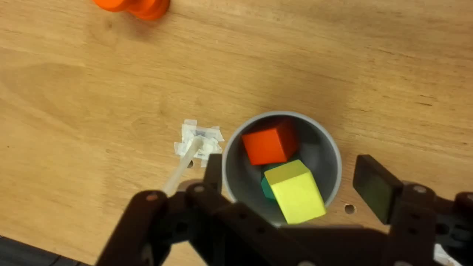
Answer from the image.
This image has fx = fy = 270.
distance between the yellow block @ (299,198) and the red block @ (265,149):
4.5 centimetres.
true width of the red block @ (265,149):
3.0 centimetres.
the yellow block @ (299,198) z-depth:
19.1 centimetres.
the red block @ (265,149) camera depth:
21.2 centimetres.
